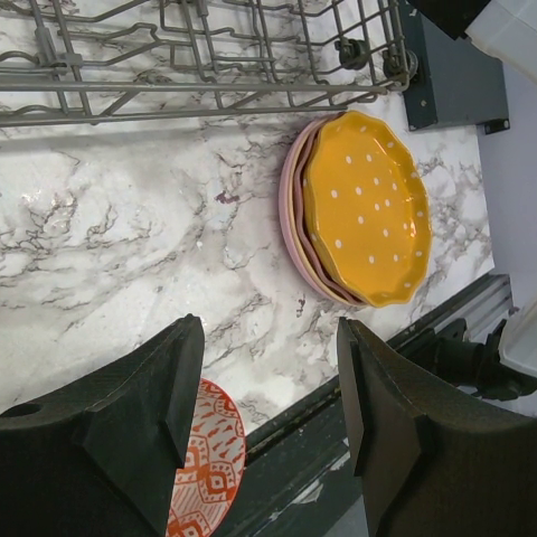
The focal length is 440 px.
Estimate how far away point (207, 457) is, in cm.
32.7
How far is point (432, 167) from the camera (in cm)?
65.4
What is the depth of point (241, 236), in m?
0.393
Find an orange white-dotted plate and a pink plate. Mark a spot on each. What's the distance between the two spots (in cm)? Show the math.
Orange white-dotted plate: pixel (364, 189), depth: about 44.8 cm
Pink plate: pixel (207, 486), depth: about 31.7 cm
Offset in the image plane: about 27.6 cm
Depth offset = 44.8 - 31.7 = 13.1 cm
Straight-line distance = sqrt(offset in the image plane^2 + depth offset^2) = sqrt(27.6^2 + 13.1^2) = 30.6 cm
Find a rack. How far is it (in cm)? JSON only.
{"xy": [10, 62], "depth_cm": 26.7}
